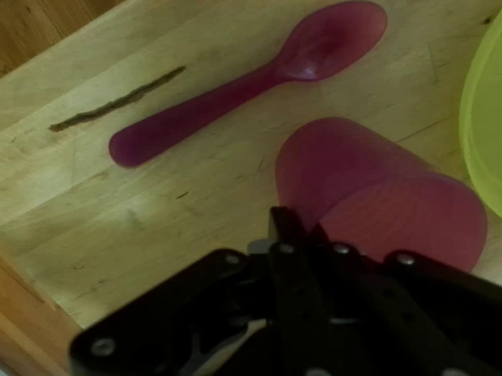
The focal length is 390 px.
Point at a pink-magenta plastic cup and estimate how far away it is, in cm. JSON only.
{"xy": [360, 188], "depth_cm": 13.7}
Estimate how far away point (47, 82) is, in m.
0.203
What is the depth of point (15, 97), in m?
0.205
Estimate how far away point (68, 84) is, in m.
0.204
